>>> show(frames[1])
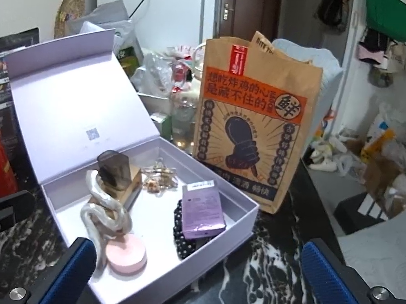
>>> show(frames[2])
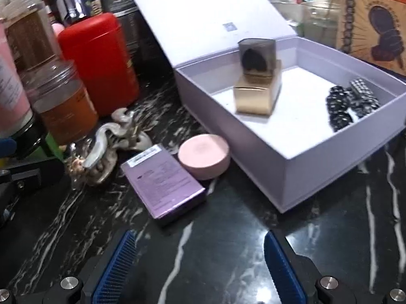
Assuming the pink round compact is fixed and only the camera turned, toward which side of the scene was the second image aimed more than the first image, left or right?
Left
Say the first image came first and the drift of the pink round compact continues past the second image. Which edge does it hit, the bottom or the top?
The top
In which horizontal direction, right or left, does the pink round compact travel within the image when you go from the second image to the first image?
Left
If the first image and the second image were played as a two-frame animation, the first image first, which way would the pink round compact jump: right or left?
Right
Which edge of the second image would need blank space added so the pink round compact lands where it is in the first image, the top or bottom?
Top
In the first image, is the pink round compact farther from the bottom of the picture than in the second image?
No
